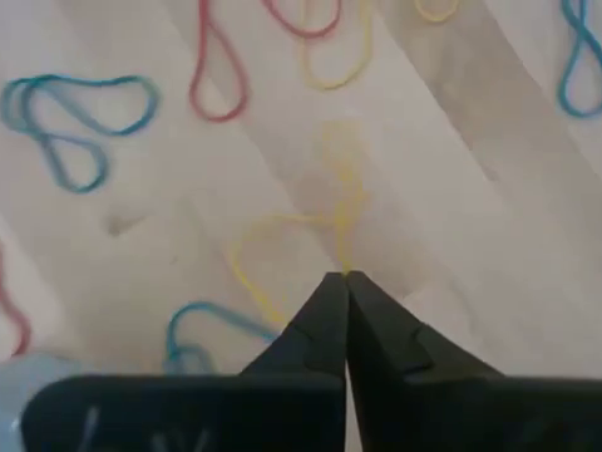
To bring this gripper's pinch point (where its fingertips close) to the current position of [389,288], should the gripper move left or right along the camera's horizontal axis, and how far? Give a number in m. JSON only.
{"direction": "right", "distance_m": 0.037}

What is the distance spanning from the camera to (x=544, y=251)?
21.1cm

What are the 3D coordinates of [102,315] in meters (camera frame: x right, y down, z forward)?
(-0.112, 0.050, 0.228)

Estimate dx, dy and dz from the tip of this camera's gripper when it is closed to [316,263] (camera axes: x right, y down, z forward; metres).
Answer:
(-0.002, 0.002, 0.110)

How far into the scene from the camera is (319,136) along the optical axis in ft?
0.707

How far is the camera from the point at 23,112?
8.84 inches

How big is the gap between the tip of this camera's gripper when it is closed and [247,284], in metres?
0.120

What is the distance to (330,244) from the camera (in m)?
0.218

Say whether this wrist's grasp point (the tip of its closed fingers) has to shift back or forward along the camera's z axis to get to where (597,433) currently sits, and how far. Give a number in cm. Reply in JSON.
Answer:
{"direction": "back", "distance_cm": 7.3}

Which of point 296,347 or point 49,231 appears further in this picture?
point 49,231

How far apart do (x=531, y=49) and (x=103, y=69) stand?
0.226 m

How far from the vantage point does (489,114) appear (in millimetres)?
209

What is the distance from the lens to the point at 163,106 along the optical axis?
0.220 m

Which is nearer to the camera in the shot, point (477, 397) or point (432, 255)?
point (477, 397)

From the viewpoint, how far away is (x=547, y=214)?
0.689 ft

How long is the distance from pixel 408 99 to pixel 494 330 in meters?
0.130

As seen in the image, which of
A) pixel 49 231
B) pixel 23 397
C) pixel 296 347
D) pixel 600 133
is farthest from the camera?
pixel 49 231

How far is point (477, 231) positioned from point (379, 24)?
0.391ft

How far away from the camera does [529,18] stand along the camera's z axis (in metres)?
0.206

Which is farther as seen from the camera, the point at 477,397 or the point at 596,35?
the point at 596,35

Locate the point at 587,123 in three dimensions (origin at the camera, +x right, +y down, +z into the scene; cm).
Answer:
(14.7, -5.2, 20.7)

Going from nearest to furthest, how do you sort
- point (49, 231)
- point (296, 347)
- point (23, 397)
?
point (296, 347), point (23, 397), point (49, 231)

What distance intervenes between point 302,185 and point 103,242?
11.5 centimetres

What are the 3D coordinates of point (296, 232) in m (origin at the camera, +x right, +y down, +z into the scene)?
(-0.002, 0.004, 0.219)

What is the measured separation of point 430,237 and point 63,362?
0.214 m

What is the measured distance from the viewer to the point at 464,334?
0.216 m

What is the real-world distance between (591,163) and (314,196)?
14.3cm
